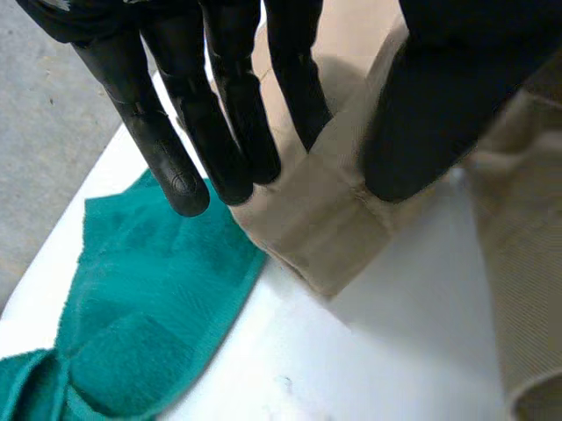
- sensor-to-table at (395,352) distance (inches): 4.8
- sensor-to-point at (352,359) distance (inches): 5.2
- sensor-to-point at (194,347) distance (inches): 7.0
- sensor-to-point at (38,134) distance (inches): 21.0
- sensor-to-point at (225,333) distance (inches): 7.1
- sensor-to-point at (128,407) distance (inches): 7.2
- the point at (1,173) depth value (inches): 20.6
